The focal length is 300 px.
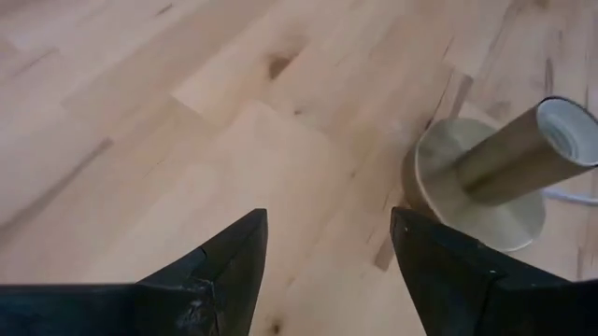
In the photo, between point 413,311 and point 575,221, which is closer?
point 413,311

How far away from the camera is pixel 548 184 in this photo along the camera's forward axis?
0.162 metres

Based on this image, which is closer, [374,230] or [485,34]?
[374,230]

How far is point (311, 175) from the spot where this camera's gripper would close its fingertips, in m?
0.086

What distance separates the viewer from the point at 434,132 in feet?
0.709

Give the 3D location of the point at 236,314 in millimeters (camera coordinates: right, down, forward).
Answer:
(-17, 37, 79)

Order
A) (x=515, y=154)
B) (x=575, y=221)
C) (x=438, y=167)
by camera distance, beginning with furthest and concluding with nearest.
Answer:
(x=575, y=221) → (x=438, y=167) → (x=515, y=154)

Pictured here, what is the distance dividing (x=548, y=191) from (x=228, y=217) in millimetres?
238

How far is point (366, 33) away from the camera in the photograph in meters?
0.262

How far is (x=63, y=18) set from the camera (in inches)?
8.10

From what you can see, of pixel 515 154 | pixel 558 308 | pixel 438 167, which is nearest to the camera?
pixel 558 308

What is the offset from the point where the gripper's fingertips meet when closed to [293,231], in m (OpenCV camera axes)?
(-0.015, 0.016, 0.067)

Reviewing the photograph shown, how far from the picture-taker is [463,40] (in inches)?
11.27

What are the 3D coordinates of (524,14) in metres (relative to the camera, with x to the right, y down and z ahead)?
(0.244, -0.171, 0.327)

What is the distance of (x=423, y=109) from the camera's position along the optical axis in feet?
0.782

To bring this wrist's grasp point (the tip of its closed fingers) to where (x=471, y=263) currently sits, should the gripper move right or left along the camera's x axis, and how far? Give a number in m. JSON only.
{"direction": "right", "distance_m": 0.027}

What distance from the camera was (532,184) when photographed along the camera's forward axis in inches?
6.50

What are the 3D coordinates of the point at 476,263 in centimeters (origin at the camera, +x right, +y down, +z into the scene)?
(3.8, 2.0, 6.6)

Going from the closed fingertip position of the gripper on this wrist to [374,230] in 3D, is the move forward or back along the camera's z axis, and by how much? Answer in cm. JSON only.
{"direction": "forward", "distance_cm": 7.8}

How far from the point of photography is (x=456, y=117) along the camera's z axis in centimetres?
24.2

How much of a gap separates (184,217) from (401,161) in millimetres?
146

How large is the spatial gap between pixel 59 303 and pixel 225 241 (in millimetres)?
43

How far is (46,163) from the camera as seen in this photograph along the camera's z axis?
0.164 m

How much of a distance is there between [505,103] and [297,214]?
8.46 inches

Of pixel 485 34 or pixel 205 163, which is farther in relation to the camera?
pixel 485 34

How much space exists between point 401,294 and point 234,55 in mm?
196

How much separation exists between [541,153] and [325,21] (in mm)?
190
